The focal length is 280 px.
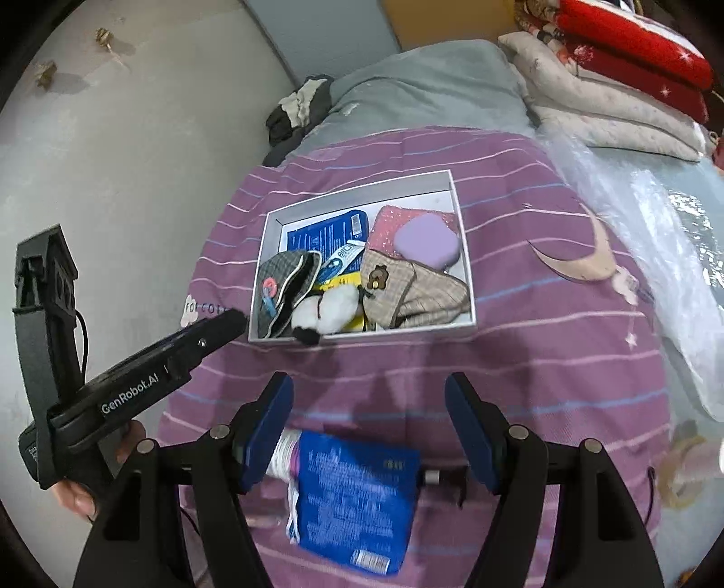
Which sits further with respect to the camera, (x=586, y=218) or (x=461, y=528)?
(x=586, y=218)

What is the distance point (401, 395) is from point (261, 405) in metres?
0.175

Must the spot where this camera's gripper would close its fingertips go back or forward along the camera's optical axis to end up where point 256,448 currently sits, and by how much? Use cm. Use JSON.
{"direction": "back", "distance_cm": 5.7}

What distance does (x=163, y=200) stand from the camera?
1.461ft

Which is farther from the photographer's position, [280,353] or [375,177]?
[375,177]

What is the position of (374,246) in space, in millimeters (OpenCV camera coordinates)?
(8, -67, 322)

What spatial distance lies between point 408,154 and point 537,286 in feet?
0.924

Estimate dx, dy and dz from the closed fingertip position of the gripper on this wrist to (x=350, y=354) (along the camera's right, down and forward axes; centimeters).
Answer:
(-2.0, 1.9, 16.5)

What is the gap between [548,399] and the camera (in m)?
0.184

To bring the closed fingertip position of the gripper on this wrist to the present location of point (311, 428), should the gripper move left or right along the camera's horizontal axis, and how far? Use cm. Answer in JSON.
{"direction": "left", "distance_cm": 5.8}

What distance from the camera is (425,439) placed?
0.717 feet

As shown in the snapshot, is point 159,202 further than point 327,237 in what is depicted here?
Yes

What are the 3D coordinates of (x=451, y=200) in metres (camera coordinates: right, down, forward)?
(0.107, -0.132, 0.327)

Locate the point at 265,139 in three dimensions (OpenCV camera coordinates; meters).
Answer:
(-0.331, -0.531, 0.736)

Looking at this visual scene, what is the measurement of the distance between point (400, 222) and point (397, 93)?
18.08 inches

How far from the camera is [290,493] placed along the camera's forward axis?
192mm

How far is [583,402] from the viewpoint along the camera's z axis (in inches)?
6.56

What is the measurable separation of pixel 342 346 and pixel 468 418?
0.228 meters

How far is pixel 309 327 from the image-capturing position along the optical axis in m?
0.278

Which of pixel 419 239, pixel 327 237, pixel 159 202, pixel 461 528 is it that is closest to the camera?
pixel 461 528

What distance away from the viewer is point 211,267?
0.393 meters

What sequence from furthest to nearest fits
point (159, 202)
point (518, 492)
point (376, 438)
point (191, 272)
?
1. point (191, 272)
2. point (159, 202)
3. point (376, 438)
4. point (518, 492)

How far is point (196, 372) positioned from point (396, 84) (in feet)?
2.416

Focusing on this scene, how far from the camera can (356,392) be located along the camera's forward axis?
0.854ft

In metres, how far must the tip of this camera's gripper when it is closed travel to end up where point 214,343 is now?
0.095

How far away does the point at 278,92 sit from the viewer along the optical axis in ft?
2.469

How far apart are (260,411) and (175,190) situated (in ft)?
2.050
